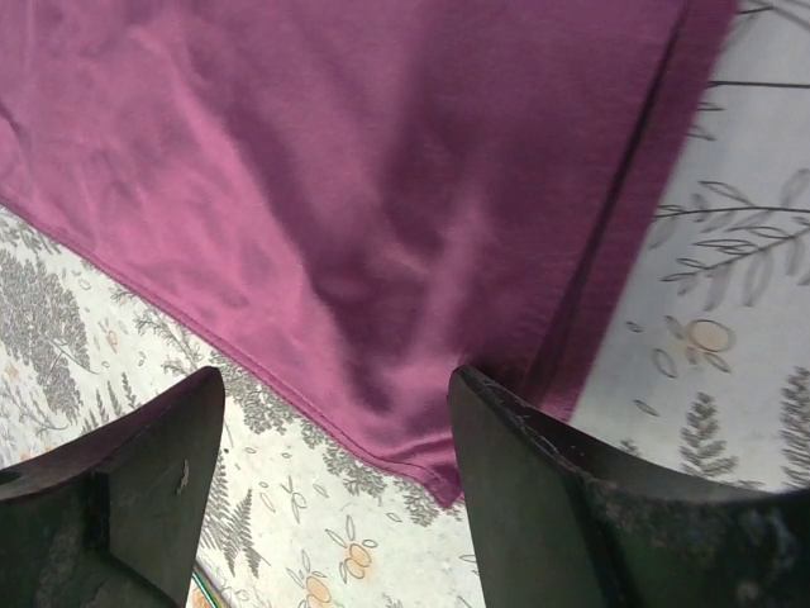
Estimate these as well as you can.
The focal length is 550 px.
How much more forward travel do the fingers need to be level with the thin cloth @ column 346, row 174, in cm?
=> 5.2
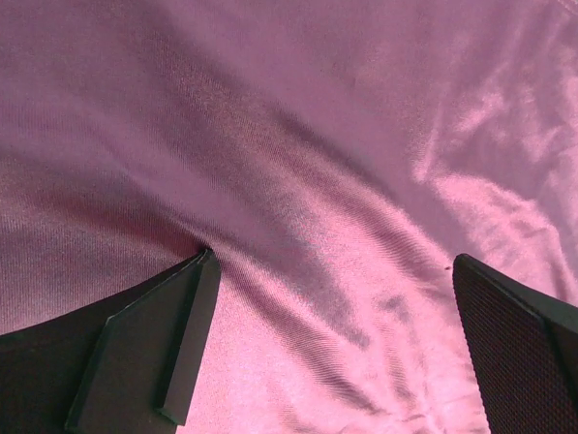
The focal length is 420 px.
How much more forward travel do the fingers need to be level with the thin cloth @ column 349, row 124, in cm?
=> 4.6
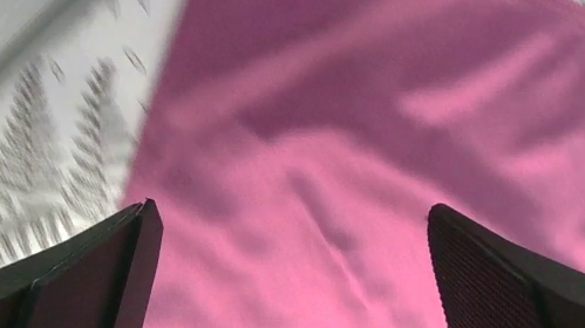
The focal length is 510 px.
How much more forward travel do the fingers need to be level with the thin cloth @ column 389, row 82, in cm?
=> 5.2
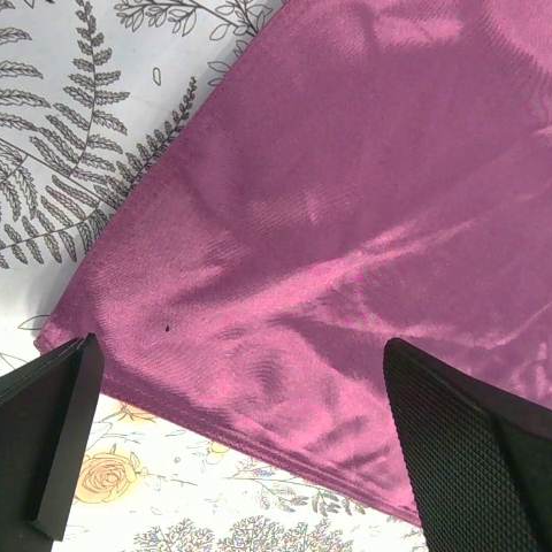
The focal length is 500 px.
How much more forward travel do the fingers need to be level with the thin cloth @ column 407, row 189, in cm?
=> 7.8
